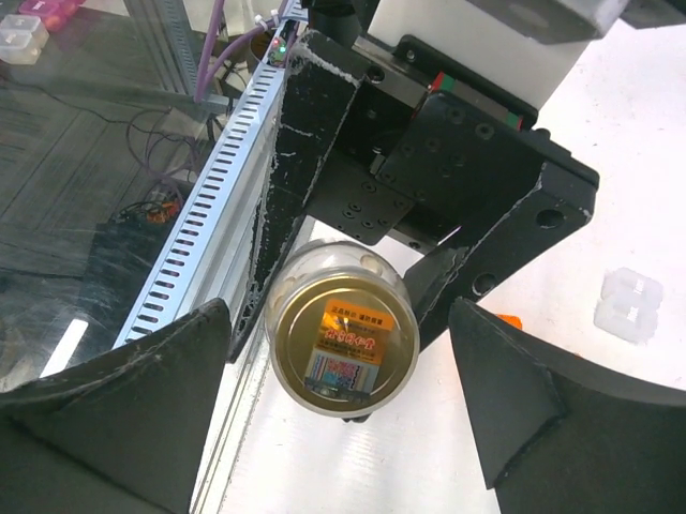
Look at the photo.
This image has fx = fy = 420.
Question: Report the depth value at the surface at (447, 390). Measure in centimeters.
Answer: 33.5 cm

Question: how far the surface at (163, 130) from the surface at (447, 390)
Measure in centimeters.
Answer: 39.0 cm

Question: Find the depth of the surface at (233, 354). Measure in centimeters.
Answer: 16.6 cm

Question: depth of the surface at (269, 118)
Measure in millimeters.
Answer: 462 mm

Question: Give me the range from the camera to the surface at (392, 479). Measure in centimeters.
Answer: 30.5 cm

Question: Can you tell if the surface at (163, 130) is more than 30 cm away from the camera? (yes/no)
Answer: yes

